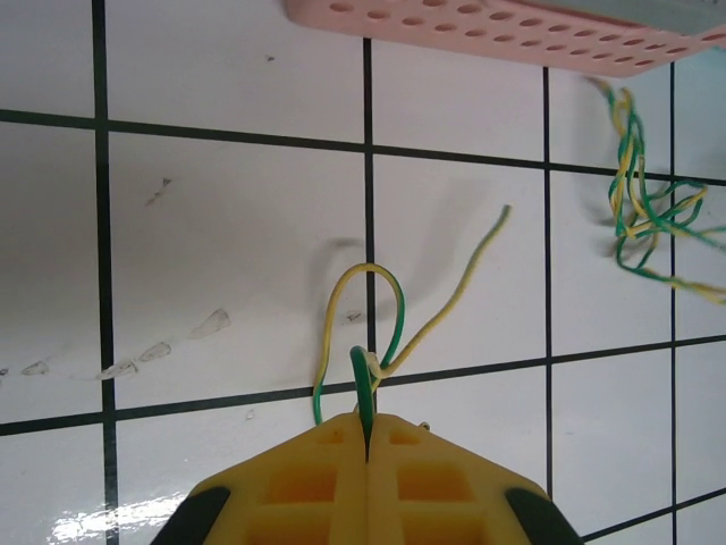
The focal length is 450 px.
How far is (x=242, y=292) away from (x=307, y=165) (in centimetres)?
5.7

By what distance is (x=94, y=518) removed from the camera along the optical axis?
153 millimetres

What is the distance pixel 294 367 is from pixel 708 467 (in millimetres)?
282

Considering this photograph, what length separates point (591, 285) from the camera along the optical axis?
0.242 metres

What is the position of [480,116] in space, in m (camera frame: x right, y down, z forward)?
(0.057, -0.075, 0.212)

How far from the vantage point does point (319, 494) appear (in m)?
0.072

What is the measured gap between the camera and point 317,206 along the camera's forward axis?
0.597 ft

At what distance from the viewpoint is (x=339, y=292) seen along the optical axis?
18.5 centimetres

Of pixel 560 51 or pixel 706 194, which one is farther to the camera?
pixel 706 194

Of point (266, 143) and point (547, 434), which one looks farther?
point (547, 434)

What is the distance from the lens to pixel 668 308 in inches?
10.52

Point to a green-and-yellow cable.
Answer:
[401, 307]

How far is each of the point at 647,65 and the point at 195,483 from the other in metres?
0.283

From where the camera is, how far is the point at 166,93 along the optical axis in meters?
0.160

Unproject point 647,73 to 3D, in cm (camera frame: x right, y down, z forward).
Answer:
(16.6, -11.7, 25.7)

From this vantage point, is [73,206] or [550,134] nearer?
[73,206]

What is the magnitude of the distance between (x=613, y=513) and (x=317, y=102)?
0.881 feet

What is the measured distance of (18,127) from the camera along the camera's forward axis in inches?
5.63
